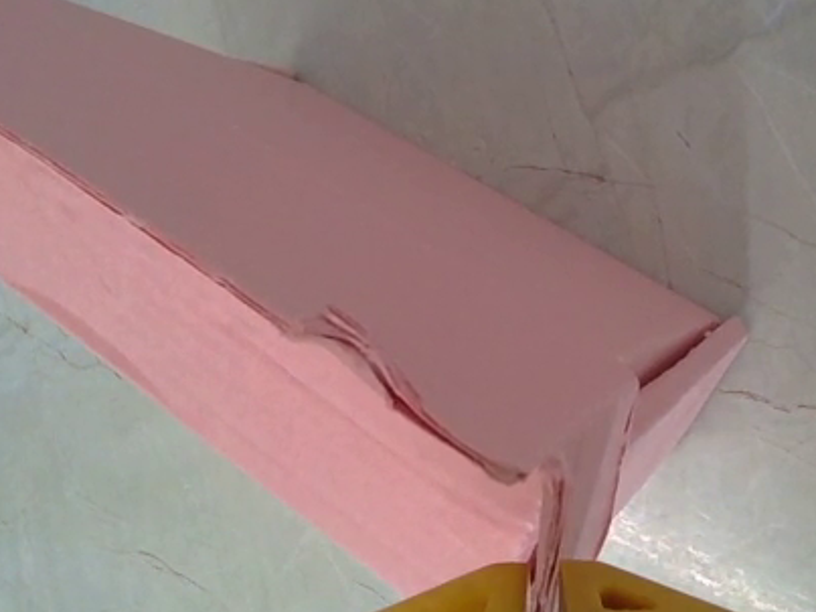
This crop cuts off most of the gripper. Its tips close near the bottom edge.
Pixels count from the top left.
### Measured only along the gripper's pointing direction, how far away from the fingertips is the box at pixel (296, 325)? Roughly is fine. Don't use digits.
Seventeen millimetres

### What's the lateral misalignment of the box at pixel (296, 325) relative to the jaws? Roughly is fine. Don't use digits.
Left thirty millimetres

### How far is the box at pixel (296, 325) from the tool's pointing line, up or down, in the wrist camera image? Roughly is fine. Don't use digits.
Up twenty-eight millimetres

